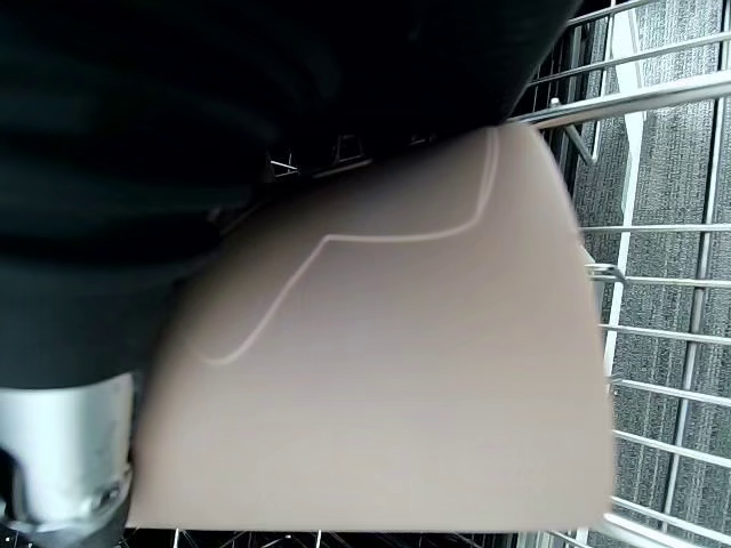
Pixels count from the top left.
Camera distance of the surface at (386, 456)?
About 7.8 centimetres.

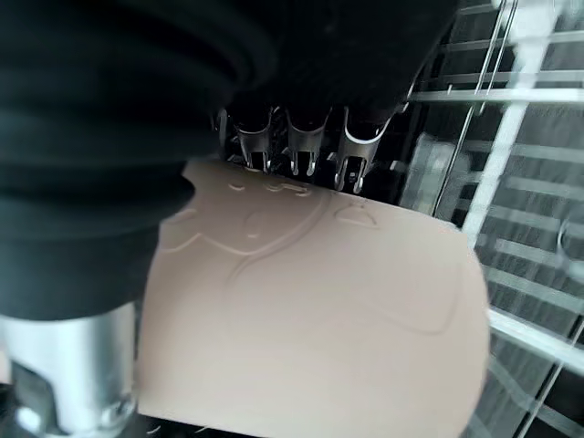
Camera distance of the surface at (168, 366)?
About 8.3 centimetres.

